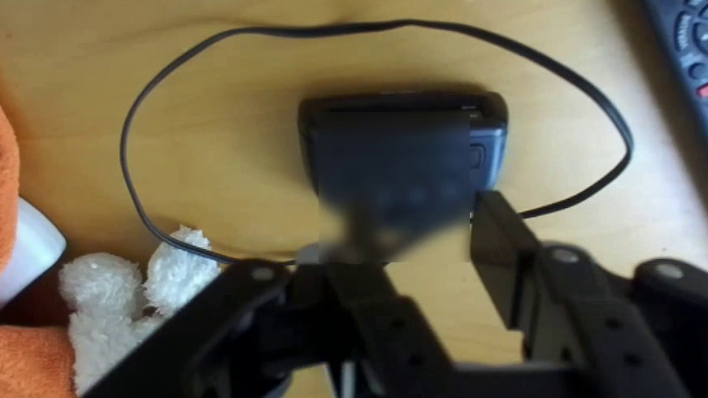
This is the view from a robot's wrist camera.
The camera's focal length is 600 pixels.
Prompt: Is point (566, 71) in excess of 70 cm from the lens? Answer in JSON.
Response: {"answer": false}

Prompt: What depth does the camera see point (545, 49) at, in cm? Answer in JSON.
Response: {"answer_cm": 29.7}

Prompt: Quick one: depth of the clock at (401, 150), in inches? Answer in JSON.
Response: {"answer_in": 10.9}

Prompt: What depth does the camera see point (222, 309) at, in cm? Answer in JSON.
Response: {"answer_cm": 10.7}

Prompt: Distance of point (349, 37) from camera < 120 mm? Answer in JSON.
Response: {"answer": false}

